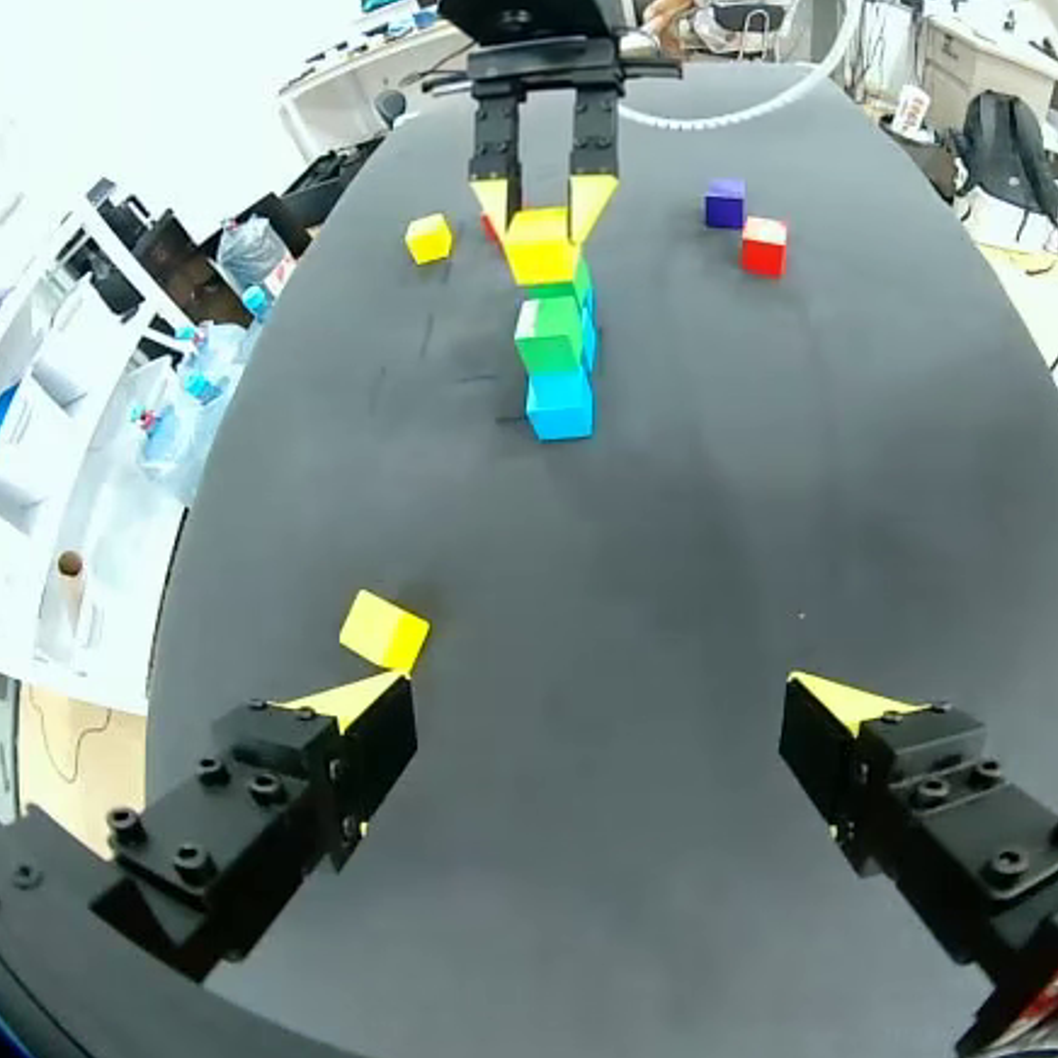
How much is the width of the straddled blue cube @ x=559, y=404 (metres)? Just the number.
0.035

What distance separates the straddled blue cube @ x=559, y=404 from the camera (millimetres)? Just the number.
267

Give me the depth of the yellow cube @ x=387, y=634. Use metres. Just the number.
0.224

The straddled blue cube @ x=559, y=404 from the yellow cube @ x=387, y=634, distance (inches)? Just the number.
5.8

